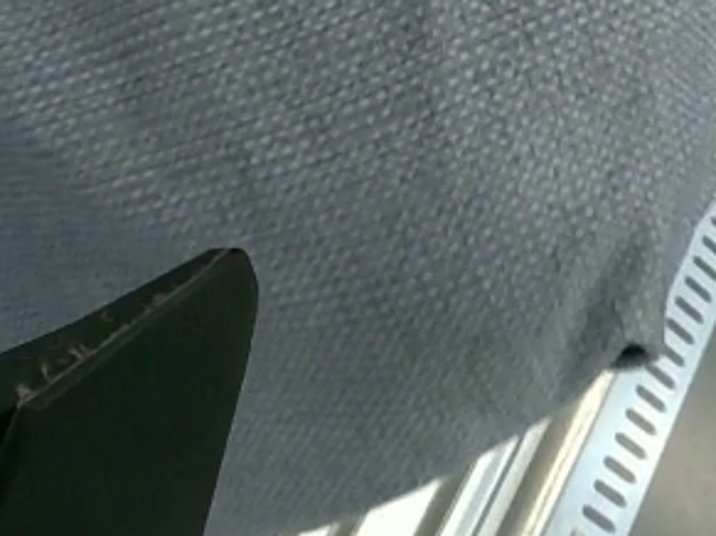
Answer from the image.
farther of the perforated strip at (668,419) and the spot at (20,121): the perforated strip at (668,419)
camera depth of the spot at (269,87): 15.2 cm
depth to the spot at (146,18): 15.3 cm
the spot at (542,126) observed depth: 14.7 cm
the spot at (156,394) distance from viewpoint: 12.2 cm
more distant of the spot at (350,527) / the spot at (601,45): the spot at (350,527)
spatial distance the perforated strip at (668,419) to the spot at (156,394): 32.6 cm
